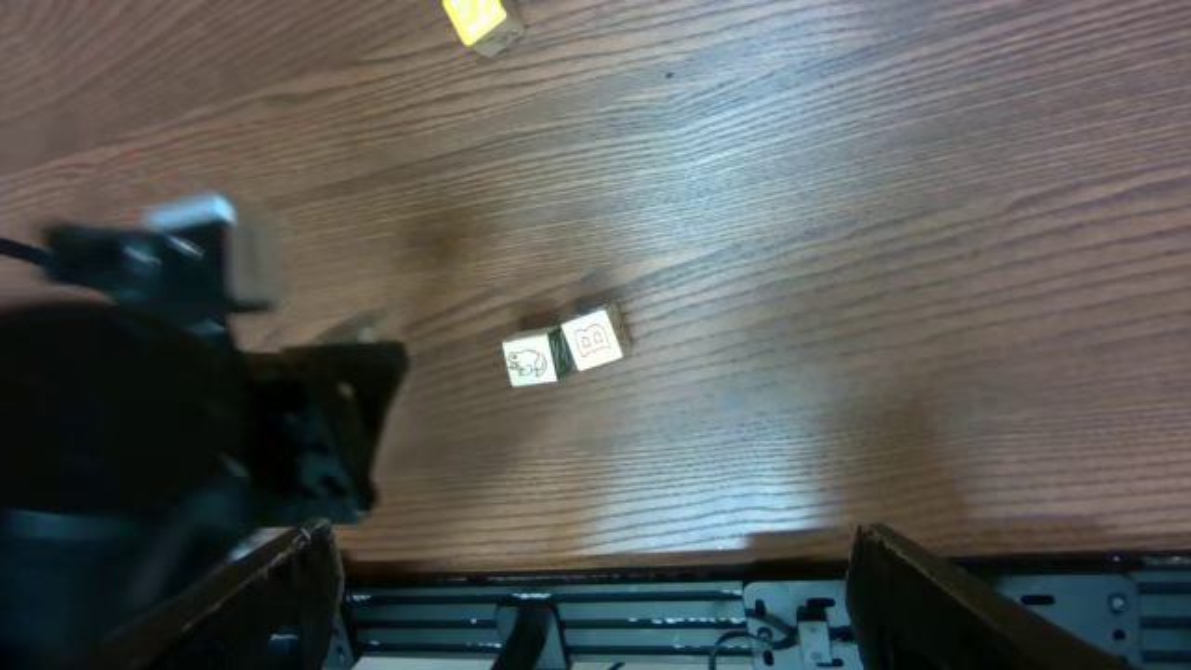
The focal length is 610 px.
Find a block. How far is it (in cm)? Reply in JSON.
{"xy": [592, 332], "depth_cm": 35.6}
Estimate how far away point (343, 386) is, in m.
0.241
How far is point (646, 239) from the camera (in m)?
0.367
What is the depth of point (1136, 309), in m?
0.307
